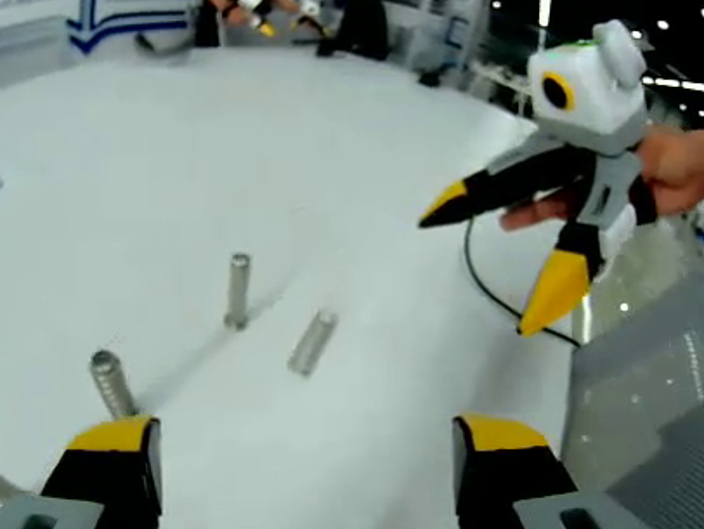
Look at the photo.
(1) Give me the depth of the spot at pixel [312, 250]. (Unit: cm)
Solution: Its depth is about 32.6 cm.
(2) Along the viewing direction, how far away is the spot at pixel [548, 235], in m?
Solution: I'd estimate 0.501 m.
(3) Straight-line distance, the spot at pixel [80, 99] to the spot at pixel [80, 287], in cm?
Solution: Around 51.4 cm, point to point.
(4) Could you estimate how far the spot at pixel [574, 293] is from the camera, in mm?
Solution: That's 160 mm.
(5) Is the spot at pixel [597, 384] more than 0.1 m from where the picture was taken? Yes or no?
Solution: Yes
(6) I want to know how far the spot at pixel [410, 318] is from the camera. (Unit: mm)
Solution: 292 mm from the camera.
